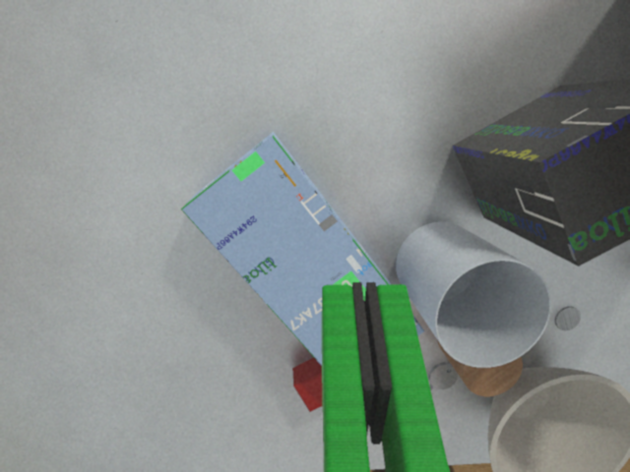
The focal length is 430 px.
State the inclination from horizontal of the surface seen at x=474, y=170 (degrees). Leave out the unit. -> 90
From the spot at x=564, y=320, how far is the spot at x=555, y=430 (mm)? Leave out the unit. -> 101
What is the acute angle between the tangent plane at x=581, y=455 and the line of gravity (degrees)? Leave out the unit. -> 28
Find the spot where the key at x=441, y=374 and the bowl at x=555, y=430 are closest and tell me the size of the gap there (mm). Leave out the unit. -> 32
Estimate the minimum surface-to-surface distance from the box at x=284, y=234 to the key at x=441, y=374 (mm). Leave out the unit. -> 69
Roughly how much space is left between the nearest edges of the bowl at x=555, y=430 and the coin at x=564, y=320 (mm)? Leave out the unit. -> 34
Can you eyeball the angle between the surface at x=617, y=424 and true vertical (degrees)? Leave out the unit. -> 24
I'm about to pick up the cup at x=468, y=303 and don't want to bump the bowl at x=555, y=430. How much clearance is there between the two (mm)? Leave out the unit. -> 62
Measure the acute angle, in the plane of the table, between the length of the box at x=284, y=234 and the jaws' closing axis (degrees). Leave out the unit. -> 53
